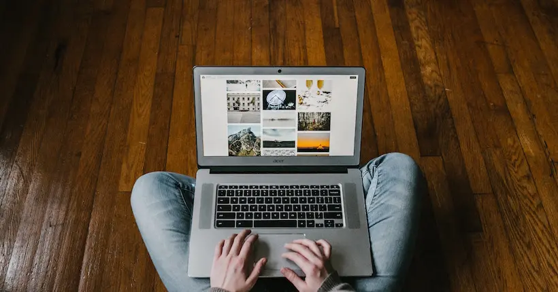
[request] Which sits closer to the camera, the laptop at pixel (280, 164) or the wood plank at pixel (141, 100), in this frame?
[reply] the laptop
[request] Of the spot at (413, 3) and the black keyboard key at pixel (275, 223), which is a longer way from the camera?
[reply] The spot at (413, 3), it's more distant.
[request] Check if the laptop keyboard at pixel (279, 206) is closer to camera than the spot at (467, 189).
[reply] yes
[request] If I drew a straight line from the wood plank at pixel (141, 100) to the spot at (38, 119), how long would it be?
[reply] Roughly 28.9 centimeters in a straight line.
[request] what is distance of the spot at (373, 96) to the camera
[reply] Close to 236.2 centimeters.
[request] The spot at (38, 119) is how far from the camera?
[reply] The camera is 227.2 centimeters from the spot at (38, 119).
